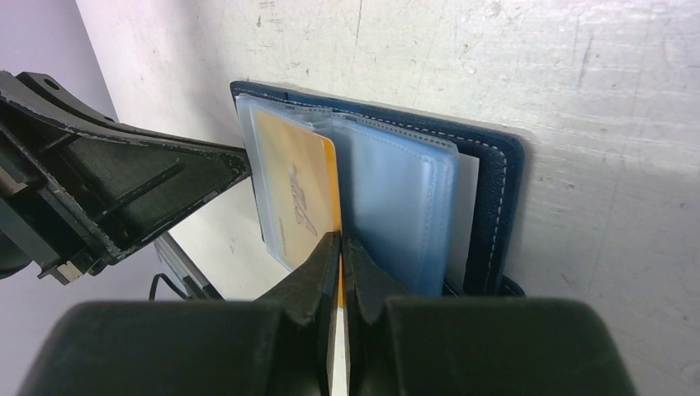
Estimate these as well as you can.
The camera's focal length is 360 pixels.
Using the tan-gold credit card at [297, 158] as the anchor, say whether the card holder at [484, 143] is right or left of it in the image.
right
depth check: moving the tan-gold credit card at [297, 158] to the card holder at [484, 143], does it go closer to the camera or farther from it?
closer
